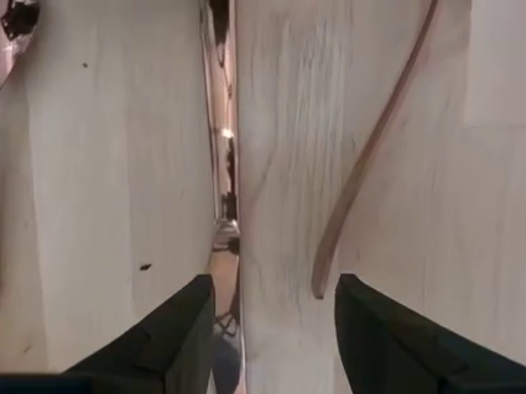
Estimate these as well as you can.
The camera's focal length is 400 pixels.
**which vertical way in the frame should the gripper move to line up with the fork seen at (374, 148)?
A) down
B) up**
B

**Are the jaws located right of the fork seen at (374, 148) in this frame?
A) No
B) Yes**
A

